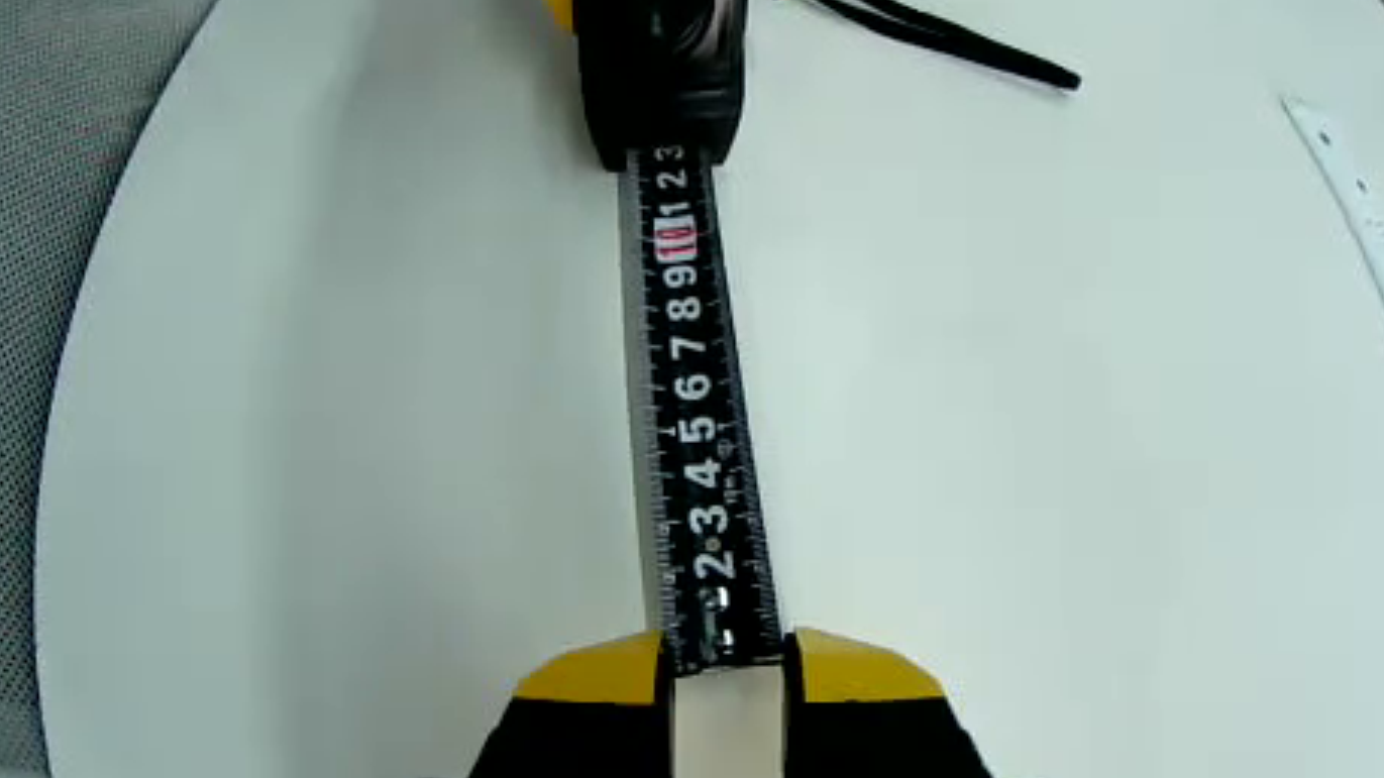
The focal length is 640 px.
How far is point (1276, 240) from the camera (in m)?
0.188
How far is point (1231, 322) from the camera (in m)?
0.170
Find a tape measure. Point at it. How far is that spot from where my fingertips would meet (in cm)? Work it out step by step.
Where the fingertips would meet: at (752, 629), depth: about 12.5 cm
Tape measure: at (695, 434), depth: about 13.9 cm
Forward = object depth - fingertip depth = 13.9 - 12.5 = 1.4 cm
Right of the fingertips: about -1.2 cm
Down from the fingertips: about -4.1 cm
Total distance = sqrt(forward^2 + right^2 + down^2) = sqrt(1.4^2 + (-1.2)^2 + (-4.1)^2) = 4.5 cm
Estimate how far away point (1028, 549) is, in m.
0.139
